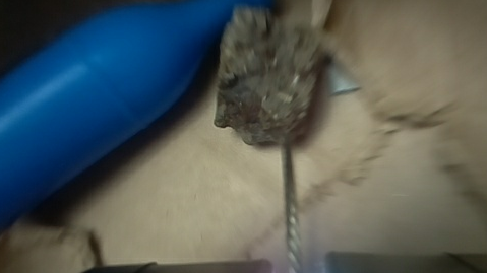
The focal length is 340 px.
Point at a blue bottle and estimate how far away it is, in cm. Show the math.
Location: (112, 74)
Edge pixels: (70, 30), (140, 128)
Size in pixels = sqrt((140 - 70)^2 + (128 - 30)^2) = 120 px
Real size ≈ 3.1 cm
Distance from the camera = focal length * real size / size in pixels = 340 * 3.1 / 120 = 8.8 cm
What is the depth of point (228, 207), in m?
0.10
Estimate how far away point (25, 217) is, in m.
0.10
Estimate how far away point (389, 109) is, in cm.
10.1
